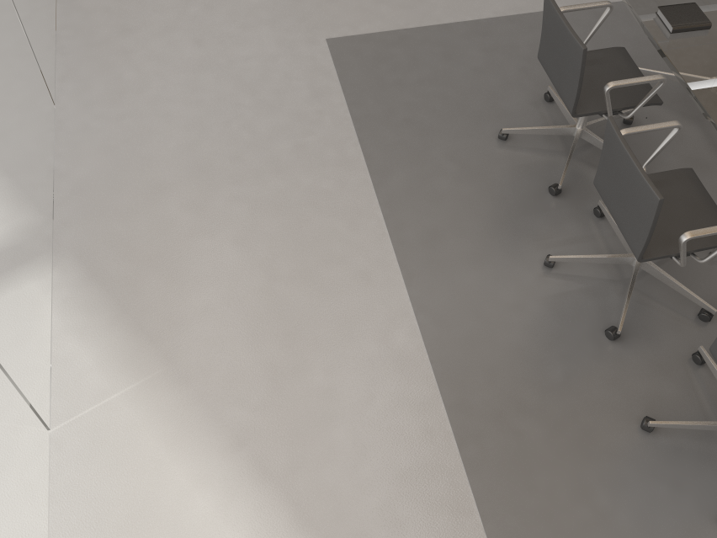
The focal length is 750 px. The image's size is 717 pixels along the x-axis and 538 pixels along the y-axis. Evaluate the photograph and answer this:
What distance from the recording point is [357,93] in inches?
159

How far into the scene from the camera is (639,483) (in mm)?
2785

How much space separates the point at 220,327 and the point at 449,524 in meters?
1.23

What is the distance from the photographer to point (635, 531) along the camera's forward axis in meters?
2.68

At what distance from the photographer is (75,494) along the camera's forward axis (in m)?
2.72

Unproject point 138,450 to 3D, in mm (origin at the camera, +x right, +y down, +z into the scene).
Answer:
(-834, 686, 2828)

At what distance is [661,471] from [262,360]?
63.0 inches

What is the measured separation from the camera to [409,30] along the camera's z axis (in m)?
4.36

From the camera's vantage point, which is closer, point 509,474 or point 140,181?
point 509,474

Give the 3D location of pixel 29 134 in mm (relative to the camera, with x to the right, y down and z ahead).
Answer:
(-1462, -597, 3302)

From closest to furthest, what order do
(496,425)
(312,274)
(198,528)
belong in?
(198,528)
(496,425)
(312,274)

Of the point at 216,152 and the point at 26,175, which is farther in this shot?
the point at 216,152

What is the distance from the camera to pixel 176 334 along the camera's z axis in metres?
3.13

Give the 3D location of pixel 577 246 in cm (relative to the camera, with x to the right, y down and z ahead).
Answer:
(101, -10, 344)

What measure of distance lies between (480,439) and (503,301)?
0.66 meters

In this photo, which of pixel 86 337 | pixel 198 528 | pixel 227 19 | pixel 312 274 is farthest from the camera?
pixel 227 19

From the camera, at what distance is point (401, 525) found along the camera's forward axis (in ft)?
8.80

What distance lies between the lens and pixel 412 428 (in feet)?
9.52

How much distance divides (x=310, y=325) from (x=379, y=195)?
2.61 ft

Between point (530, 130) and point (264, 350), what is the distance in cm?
176

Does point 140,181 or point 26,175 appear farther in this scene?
point 140,181

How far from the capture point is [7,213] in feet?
9.15

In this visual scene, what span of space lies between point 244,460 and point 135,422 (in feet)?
1.52
